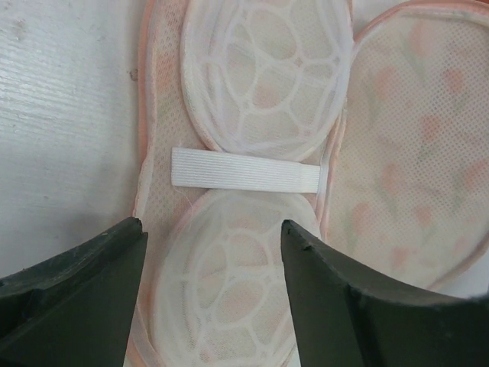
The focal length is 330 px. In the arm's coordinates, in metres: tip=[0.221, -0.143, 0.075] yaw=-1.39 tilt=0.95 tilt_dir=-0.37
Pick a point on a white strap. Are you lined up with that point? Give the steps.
White strap: at (204, 168)
Where the gripper would land if it went straight down: (161, 208)
Gap right in the picture ≈ 0.027 m
Gap up in the picture ≈ 0.022 m
Picture right, in the arm's axes = (cos(yaw), sin(yaw)) = (cos(-1.39), sin(-1.39)) = (0.180, -0.984)
Picture up, in the arm's axes = (-sin(yaw), cos(yaw)) = (0.984, 0.180)
Move = gap right * picture right + gap up * picture up = 0.027 * (0.180, -0.984) + 0.022 * (0.984, 0.180) = (0.027, -0.023) m
Goal = tip + move = (0.221, -0.143) + (0.027, -0.023) = (0.248, -0.166) m
Length of the move = sqrt(0.027^2 + (-0.023)^2) = 0.035 m
Lined up (within 0.02 m)? 0.035 >= 0.02, so no
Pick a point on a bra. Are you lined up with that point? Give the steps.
Bra: at (366, 137)
Where the gripper would land if it went straight down: (161, 208)
Gap right in the picture ≈ 0.191 m
Gap up in the picture ≈ 0.045 m
Picture right, in the arm's axes = (cos(yaw), sin(yaw)) = (cos(-1.39), sin(-1.39)) = (0.180, -0.984)
Picture up, in the arm's axes = (-sin(yaw), cos(yaw)) = (0.984, 0.180)
Move = gap right * picture right + gap up * picture up = 0.191 * (0.180, -0.984) + 0.045 * (0.984, 0.180) = (0.079, -0.180) m
Goal = tip + move = (0.221, -0.143) + (0.079, -0.180) = (0.300, -0.323) m
Length of the move = sqrt(0.079^2 + (-0.180)^2) = 0.197 m
Lined up (within 0.02 m)? 0.197 >= 0.02, so no
